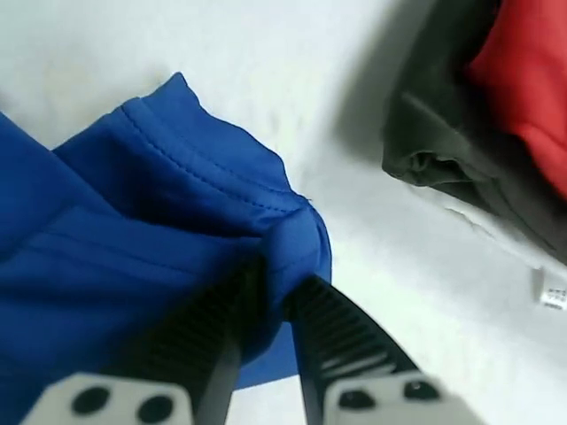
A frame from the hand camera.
**Question:** What's the camera's distance to the dark shirt located at (443, 147)?
1: 138 mm
2: 46 mm
3: 66 mm
4: 96 mm
**Answer:** 1

**Question:** Checking: how far is the blue shirt located at (159, 204) from my camera right now?
1: 65 mm
2: 13 mm
3: 142 mm
4: 30 mm
**Answer:** 3

**Question:** Is the spot at (557, 65) or is the spot at (89, 384) the farther one from the camera?
1: the spot at (557, 65)
2: the spot at (89, 384)
**Answer:** 1

**Question:** Find the distance between the spot at (356, 393) and the camera.
1: 31 mm
2: 49 mm
3: 77 mm
**Answer:** 3

**Question:** how far the spot at (351, 328) from the blue shirt located at (159, 204)
1: 340 mm
2: 210 mm
3: 129 mm
4: 80 mm
**Answer:** 4

